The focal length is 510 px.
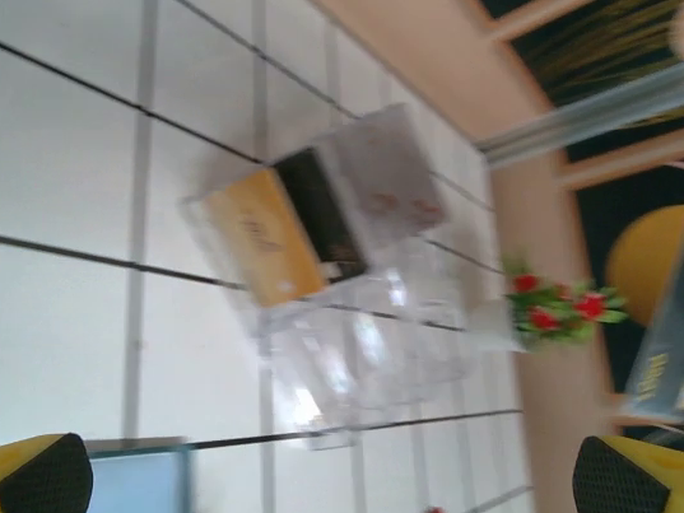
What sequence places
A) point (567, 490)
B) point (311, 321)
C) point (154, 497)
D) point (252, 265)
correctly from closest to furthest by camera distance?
1. point (154, 497)
2. point (252, 265)
3. point (311, 321)
4. point (567, 490)

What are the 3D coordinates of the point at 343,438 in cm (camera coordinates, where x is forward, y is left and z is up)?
(38.9, -0.1, -14.2)

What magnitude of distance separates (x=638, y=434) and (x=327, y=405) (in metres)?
0.512

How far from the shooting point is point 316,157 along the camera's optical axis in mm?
313

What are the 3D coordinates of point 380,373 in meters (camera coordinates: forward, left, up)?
(0.451, -0.034, -0.105)

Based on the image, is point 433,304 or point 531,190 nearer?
point 433,304

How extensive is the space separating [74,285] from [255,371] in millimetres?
130

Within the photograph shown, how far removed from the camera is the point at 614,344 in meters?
0.707

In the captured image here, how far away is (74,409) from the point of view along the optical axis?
0.769 ft

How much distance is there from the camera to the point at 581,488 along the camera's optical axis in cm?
9.4

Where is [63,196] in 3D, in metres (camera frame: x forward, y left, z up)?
(0.254, 0.144, 0.031)

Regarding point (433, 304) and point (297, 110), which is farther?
point (433, 304)

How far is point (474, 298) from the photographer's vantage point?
0.667m

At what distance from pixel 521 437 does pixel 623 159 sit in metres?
0.433

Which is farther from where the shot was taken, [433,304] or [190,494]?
[433,304]

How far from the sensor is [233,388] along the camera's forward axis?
31.5 cm

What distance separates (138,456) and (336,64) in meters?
0.409

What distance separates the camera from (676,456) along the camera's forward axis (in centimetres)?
8.1

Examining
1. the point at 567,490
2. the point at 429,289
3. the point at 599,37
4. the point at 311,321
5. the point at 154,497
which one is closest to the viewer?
the point at 154,497

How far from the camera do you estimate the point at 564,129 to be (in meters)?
0.800

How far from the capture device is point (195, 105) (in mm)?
344

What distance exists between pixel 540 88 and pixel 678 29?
0.166m

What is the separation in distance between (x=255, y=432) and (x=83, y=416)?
4.51 inches
